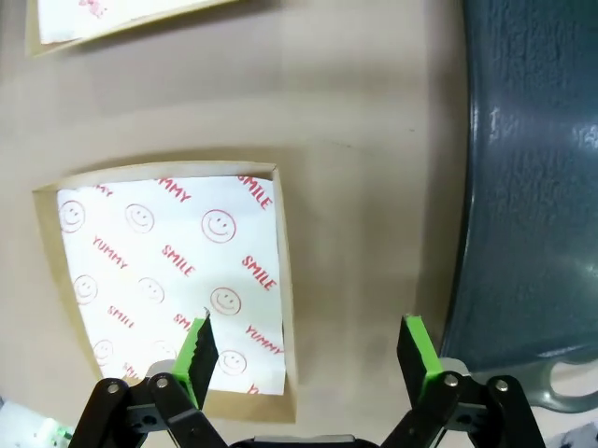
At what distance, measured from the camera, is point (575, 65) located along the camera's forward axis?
115 mm

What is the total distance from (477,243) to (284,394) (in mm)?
140

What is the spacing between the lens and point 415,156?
0.145 meters

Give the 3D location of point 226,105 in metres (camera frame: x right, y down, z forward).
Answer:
(-0.035, -0.057, 0.143)

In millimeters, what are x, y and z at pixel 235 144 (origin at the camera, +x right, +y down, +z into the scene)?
(-31, -40, 149)

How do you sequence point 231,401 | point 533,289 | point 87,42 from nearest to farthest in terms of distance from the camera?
point 87,42
point 533,289
point 231,401

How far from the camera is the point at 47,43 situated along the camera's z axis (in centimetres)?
11.3

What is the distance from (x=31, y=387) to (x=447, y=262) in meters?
0.398

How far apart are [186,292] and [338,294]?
84mm

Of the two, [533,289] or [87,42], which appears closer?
[87,42]

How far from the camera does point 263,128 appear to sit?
0.478 feet

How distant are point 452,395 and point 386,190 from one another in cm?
9.5

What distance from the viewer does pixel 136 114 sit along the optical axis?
14.6cm

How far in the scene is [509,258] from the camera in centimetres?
15.4

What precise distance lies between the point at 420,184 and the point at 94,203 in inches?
6.71

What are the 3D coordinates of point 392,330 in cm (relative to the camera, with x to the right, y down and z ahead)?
(5.0, 5.5, 17.9)

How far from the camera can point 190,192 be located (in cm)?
15.7

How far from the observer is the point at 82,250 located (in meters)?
0.175

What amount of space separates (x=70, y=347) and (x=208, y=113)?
0.690 ft

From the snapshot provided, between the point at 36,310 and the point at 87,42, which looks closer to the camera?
the point at 87,42

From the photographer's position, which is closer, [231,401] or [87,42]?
[87,42]

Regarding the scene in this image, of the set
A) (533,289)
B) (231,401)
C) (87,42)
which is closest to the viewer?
(87,42)

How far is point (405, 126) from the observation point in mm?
140
